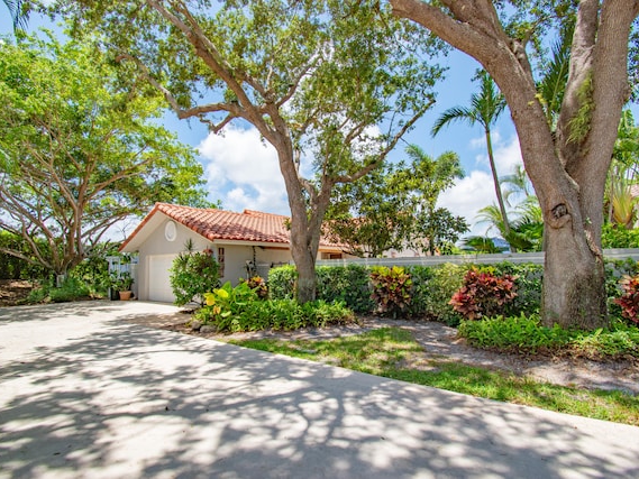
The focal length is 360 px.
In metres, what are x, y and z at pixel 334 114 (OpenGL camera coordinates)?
(0.44, 3.83, -11.19)

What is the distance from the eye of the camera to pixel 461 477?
2.71 metres

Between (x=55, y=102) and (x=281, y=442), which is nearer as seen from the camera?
(x=281, y=442)

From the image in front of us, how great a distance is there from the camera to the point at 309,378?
16.5ft

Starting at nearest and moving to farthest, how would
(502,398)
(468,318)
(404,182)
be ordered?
1. (502,398)
2. (468,318)
3. (404,182)

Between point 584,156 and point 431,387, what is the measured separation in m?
4.80

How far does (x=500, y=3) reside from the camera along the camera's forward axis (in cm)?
902

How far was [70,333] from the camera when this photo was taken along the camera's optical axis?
28.7ft

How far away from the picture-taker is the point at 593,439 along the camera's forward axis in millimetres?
3267

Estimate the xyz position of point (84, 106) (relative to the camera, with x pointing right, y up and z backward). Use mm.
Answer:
(-9811, 5574, -14837)

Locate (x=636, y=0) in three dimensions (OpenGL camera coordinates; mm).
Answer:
(4911, 3715, -5810)

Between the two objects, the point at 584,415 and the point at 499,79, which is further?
the point at 499,79

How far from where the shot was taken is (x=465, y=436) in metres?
3.29

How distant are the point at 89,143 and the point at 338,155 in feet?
37.6

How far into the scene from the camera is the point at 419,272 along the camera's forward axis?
9482 mm

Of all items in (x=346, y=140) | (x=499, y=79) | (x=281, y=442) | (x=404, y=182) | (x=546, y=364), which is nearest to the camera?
(x=281, y=442)

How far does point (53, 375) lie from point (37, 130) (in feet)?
44.7

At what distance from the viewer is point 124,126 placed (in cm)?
1462

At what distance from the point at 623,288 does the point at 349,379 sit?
547cm

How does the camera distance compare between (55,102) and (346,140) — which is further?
(55,102)

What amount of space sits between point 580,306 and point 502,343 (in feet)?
4.30

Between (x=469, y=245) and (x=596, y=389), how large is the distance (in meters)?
7.68

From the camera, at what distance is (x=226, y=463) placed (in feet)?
9.49
